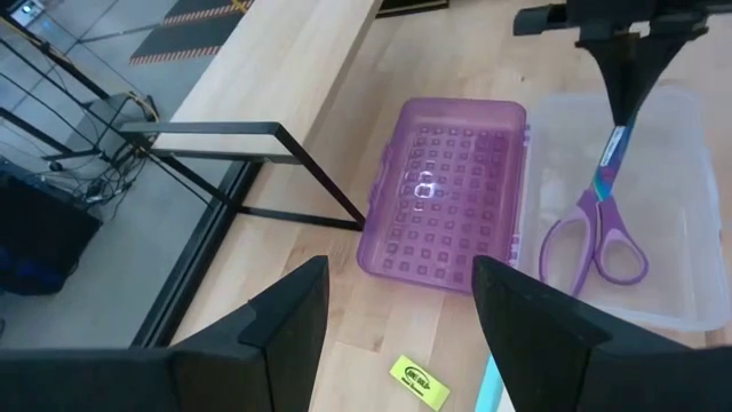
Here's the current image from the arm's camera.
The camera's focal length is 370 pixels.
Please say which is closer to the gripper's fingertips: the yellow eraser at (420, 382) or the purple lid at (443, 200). the yellow eraser
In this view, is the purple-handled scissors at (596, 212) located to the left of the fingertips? no
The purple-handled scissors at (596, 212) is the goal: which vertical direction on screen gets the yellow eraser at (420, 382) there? up
